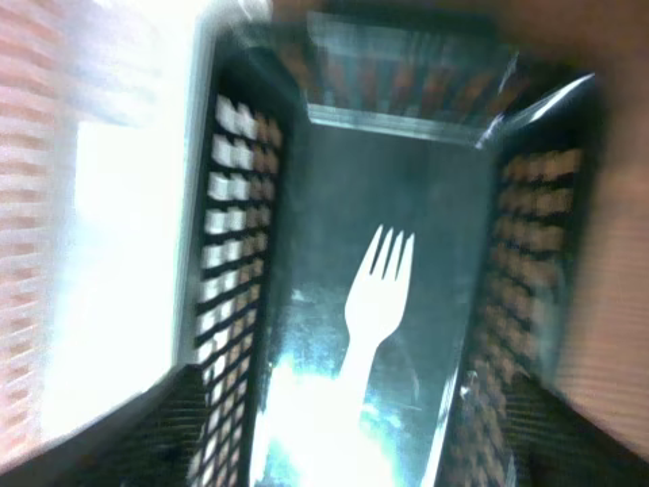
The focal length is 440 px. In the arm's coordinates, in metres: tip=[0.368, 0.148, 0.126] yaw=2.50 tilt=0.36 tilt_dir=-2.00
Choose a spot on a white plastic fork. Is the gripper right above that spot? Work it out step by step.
White plastic fork: pixel (379, 288)
Spot straight below the gripper: (375, 291)
Gap right in the image ≈ 0.002 m
Gap up in the image ≈ 0.001 m
Image right, in the arm's axes = (cos(yaw), sin(yaw)) = (cos(2.50), sin(2.50)) = (-0.801, 0.598)
Image up, in the arm's axes = (-sin(yaw), cos(yaw)) = (-0.598, -0.801)
Move = gap right × image right + gap up × image up = 0.002 × (-0.801, 0.598) + 0.001 × (-0.598, -0.801) = (-0.002, 0.000) m
Target = tip + move = (0.368, 0.148) + (-0.002, 0.000) = (0.366, 0.148) m
Length of the move = √((-0.002)² + 0.000²) = 0.002 m
Lined up (within 0.02 m)? 0.002 < 0.02, so yes
